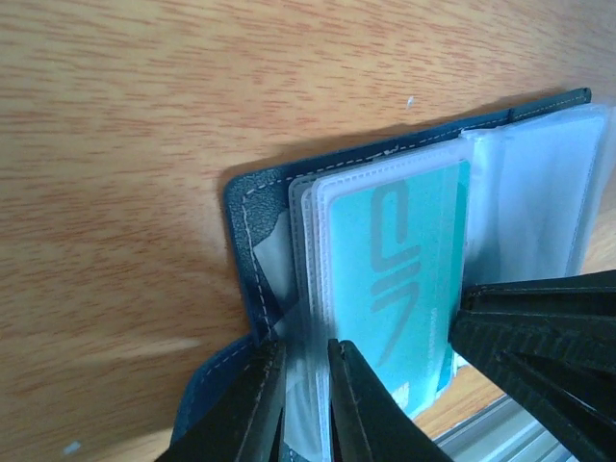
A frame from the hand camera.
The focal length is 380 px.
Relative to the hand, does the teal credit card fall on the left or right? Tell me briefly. Right, judging by the image.
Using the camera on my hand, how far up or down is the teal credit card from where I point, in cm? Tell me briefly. I'd say 2.8 centimetres up.
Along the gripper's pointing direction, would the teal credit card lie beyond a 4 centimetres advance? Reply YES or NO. NO.
